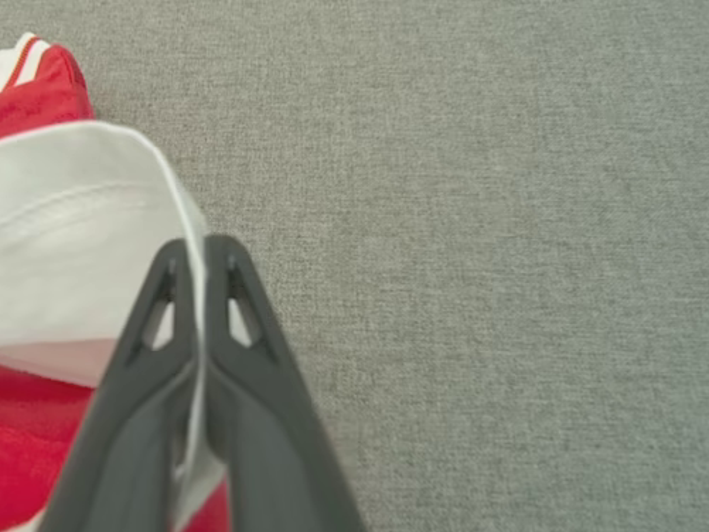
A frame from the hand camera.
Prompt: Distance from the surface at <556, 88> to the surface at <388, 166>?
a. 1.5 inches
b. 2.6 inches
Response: b

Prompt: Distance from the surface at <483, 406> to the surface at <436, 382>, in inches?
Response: 0.5 inches

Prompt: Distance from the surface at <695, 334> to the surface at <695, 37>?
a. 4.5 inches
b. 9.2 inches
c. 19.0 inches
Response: a

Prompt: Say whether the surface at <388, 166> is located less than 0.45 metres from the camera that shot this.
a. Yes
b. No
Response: a

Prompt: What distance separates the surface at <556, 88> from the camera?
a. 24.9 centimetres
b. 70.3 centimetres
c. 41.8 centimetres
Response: a

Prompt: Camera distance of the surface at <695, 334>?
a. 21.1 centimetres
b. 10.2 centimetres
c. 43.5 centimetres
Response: a

